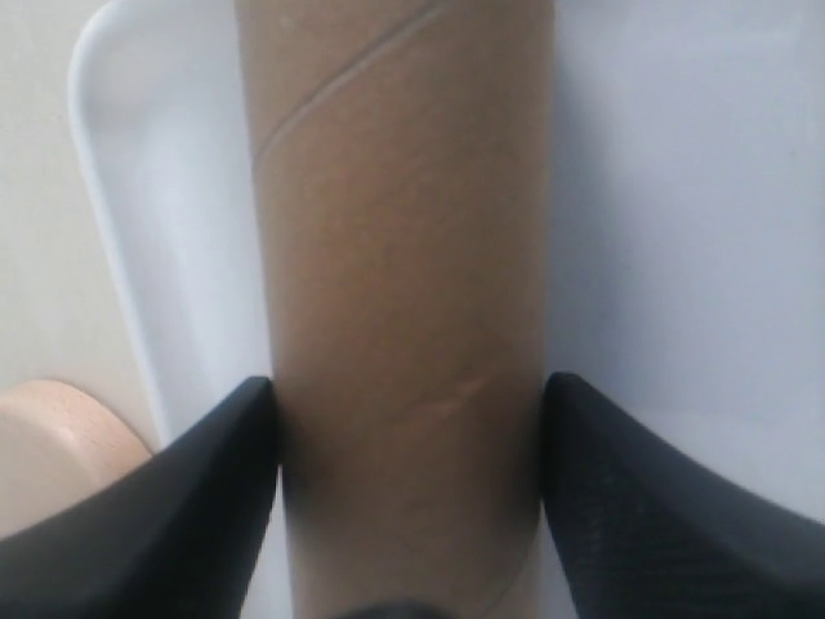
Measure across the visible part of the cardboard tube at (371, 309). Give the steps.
Actual size ≈ 4.7 cm
Edge pixels: (270, 309), (544, 309)
Size in the image = 544 - 270 = 274 px
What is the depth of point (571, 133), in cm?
12.7
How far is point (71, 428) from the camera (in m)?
0.219
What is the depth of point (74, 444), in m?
0.216
